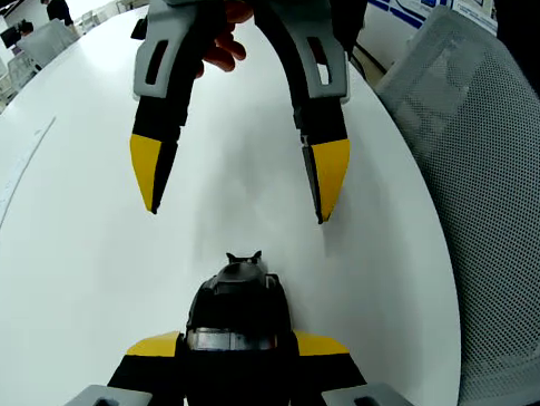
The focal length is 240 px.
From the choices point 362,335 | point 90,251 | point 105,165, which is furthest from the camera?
point 105,165

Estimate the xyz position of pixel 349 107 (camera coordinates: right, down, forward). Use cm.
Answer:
(10.7, -12.8, 28.7)

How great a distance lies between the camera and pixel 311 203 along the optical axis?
20.5 cm

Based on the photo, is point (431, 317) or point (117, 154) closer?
point (431, 317)

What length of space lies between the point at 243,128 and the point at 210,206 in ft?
0.342

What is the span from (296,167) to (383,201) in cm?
9.1

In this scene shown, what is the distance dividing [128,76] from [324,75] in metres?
0.362

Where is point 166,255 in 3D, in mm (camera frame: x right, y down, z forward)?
(-83, 42, 175)

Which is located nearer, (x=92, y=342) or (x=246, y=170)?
(x=92, y=342)

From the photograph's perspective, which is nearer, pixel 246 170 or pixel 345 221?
pixel 345 221

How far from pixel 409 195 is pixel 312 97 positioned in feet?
0.545

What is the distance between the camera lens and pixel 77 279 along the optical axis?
157 mm

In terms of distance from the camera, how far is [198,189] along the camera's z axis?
210 mm

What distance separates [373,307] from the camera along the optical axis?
0.159 m

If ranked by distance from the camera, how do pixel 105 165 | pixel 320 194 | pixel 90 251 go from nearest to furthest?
pixel 320 194 < pixel 90 251 < pixel 105 165

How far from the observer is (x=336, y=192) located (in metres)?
0.127

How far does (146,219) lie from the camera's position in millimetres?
192

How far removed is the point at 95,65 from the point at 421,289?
2.660ft

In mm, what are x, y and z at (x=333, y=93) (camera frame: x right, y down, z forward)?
(34, -57, 111)

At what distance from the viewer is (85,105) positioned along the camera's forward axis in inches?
12.36

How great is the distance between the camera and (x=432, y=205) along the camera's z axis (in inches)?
8.30

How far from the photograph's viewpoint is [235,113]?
271mm

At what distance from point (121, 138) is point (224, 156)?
14.7 centimetres
